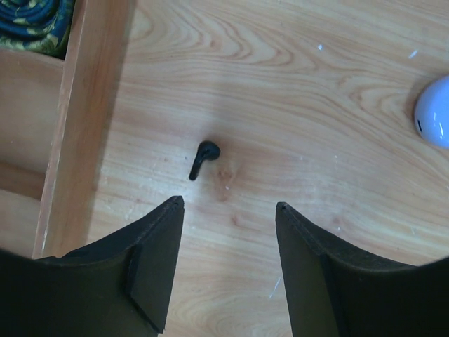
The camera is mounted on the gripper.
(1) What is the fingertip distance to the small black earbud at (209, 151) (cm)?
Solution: 5.9 centimetres
